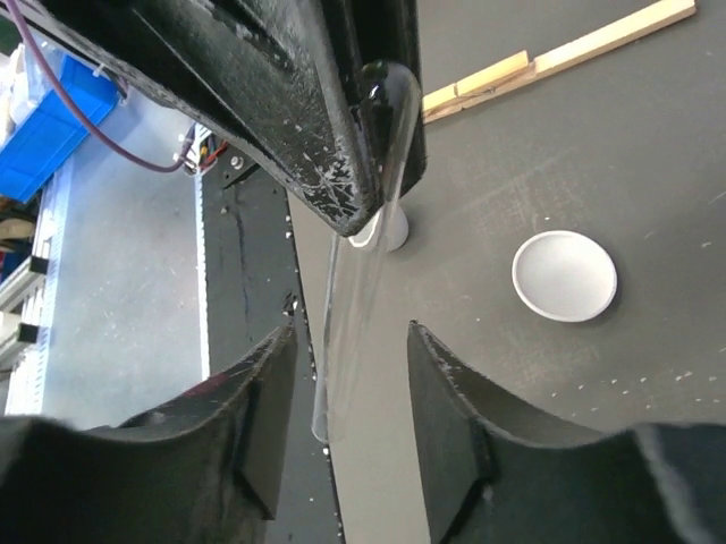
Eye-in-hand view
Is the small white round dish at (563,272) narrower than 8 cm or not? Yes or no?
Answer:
yes
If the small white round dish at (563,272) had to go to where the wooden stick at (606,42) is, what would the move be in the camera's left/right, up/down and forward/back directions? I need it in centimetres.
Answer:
3.7 cm right / 13.9 cm up / 2.3 cm forward
